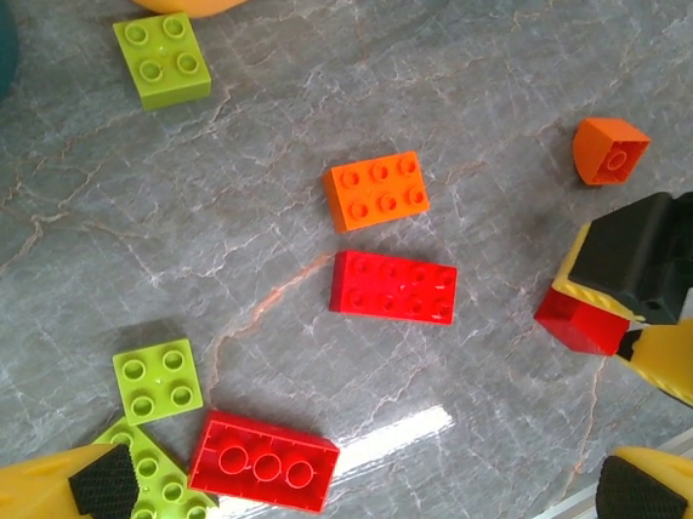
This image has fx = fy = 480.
**Question:** If the orange brick located at (378, 189) is struck on the side facing away from the upturned red brick located at (263, 458), which way does it get knocked from the camera's view, right or left?
**Answer:** Left.

**Question:** From the camera's view, is the claim 'the orange brick located at (378, 189) is not right of the upturned red brick located at (263, 458)' mistaken?
**Answer:** Yes.

**Question:** When handing tools across in bottom-to-top image order, which of the orange brick located at (378, 189) or the long red brick located at (393, 287) passes over last?
**Answer:** The orange brick.

